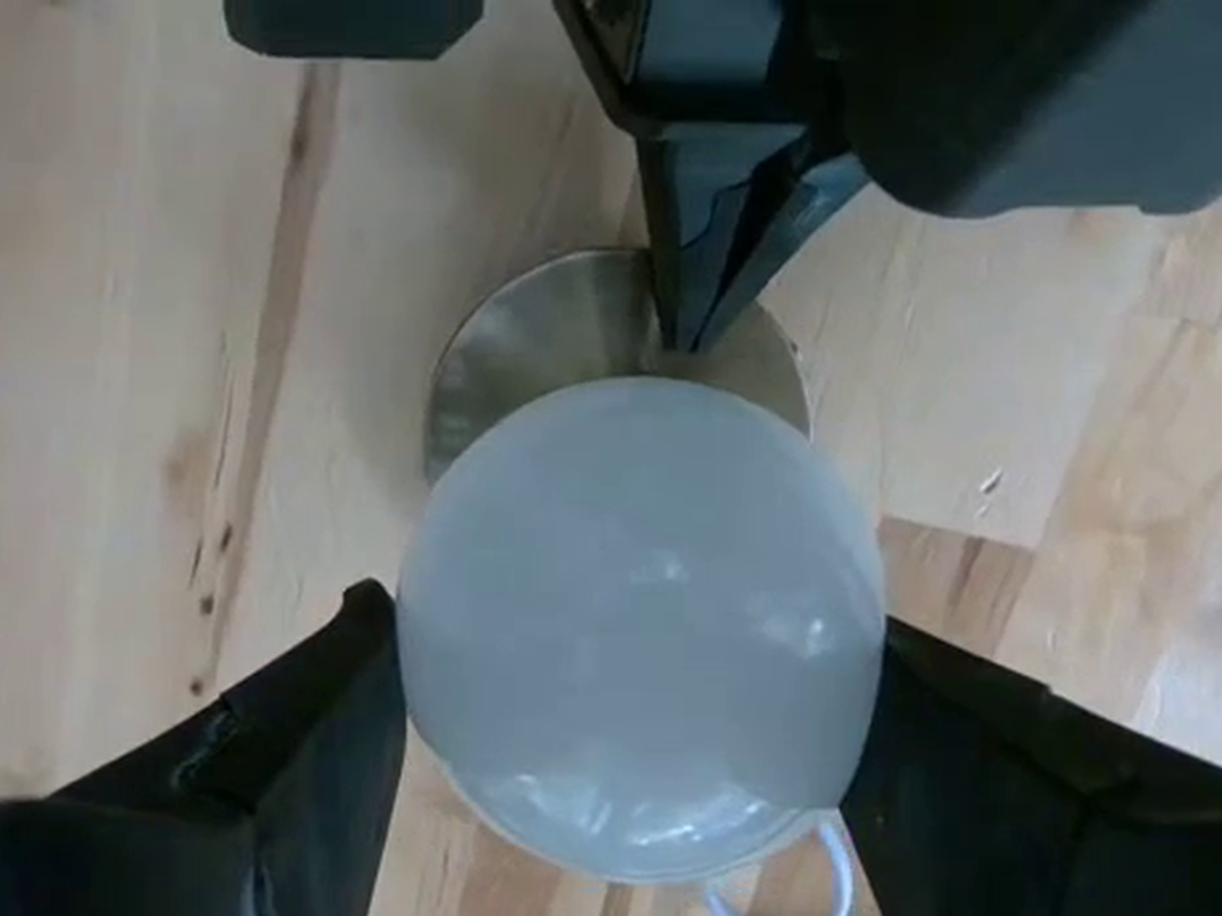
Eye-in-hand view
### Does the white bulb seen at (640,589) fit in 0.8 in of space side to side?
no

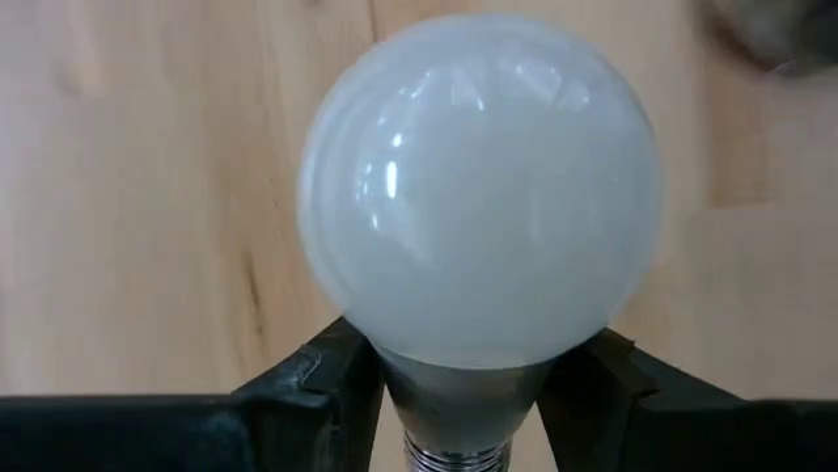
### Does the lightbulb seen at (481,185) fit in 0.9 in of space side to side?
no

